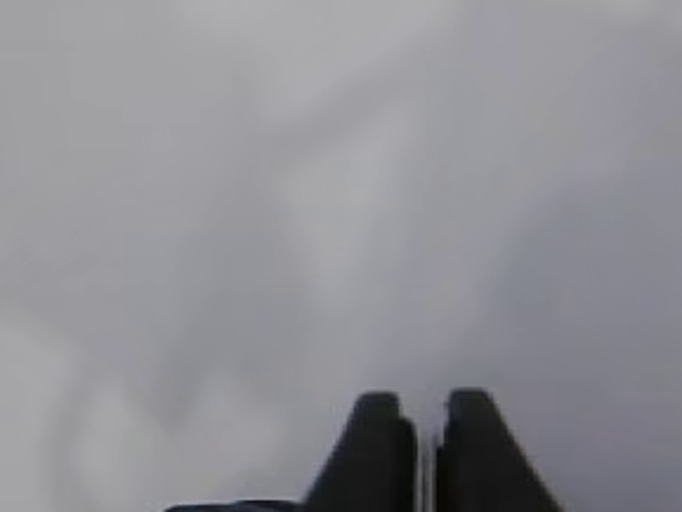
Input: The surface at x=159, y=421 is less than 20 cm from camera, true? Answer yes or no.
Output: No
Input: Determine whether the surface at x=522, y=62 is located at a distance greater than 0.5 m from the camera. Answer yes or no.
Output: No
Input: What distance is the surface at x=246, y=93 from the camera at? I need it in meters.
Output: Its depth is about 0.361 m.
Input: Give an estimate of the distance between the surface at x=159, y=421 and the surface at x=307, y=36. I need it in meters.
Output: Straight line: 0.124 m.
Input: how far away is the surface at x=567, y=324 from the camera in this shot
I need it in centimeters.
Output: 30.3 cm or so.
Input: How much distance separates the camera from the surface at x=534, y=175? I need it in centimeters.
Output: Somewhere near 31.6 cm.
